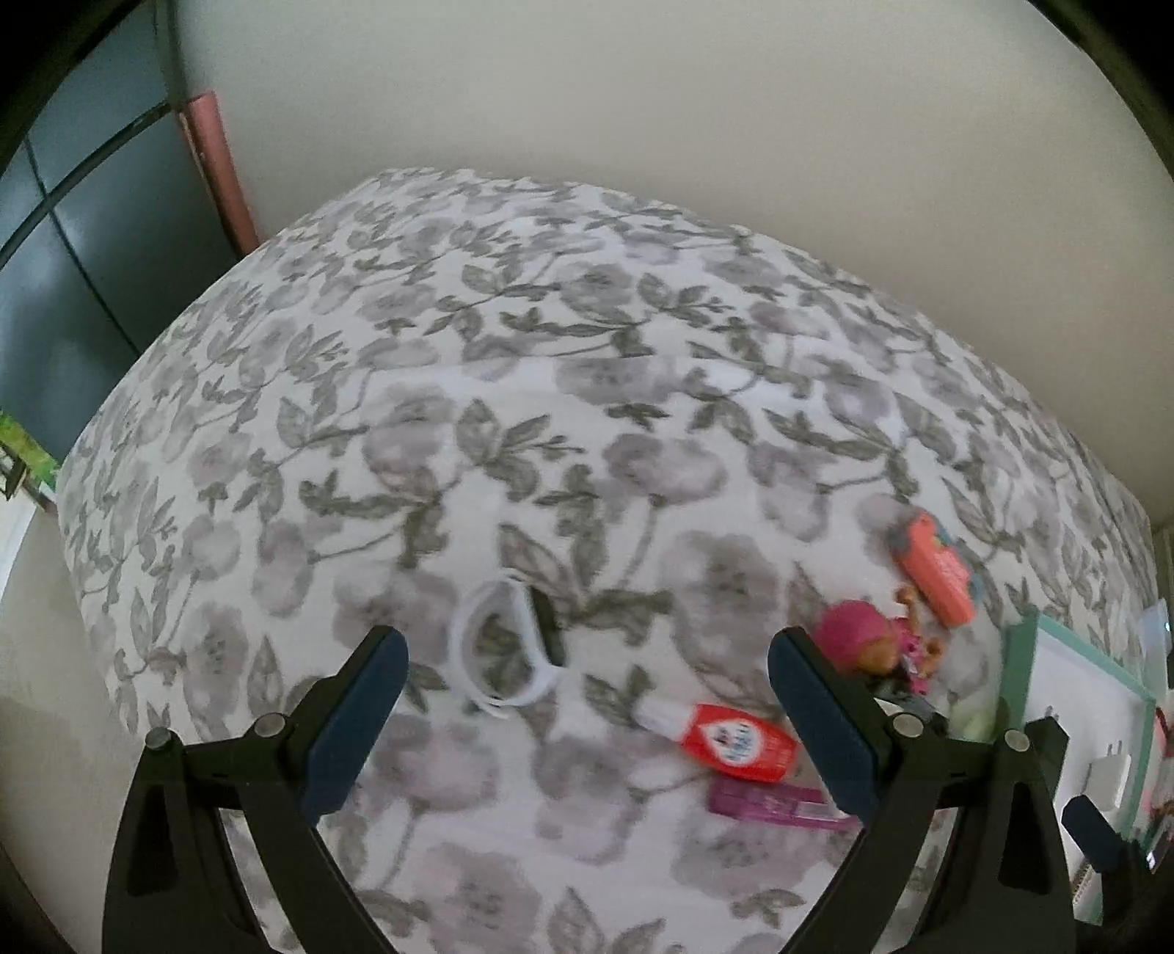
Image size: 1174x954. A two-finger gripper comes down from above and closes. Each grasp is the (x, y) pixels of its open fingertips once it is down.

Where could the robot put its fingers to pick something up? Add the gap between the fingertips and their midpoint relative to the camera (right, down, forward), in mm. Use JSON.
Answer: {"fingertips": [[448, 702], [571, 589]], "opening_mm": 78, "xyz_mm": [-34, 64, 195]}

